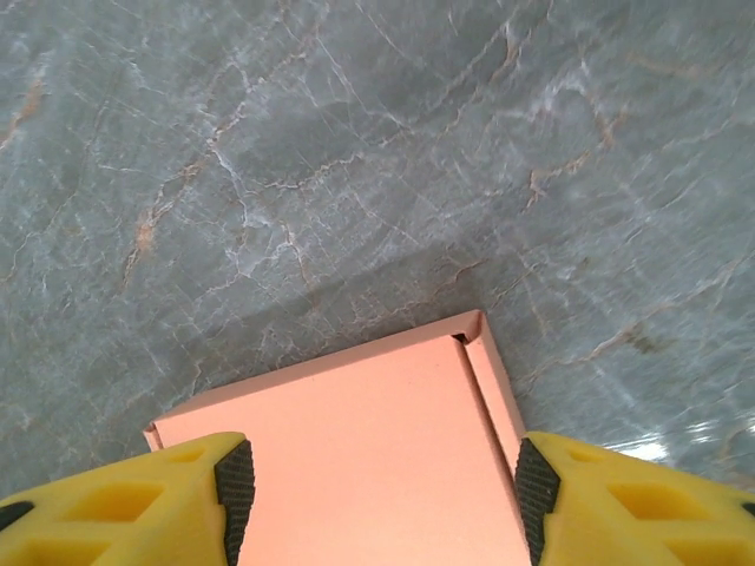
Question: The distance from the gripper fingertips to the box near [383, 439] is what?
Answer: 0.078 metres.

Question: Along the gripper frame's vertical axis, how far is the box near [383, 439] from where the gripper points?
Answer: Down by 0.054 metres.

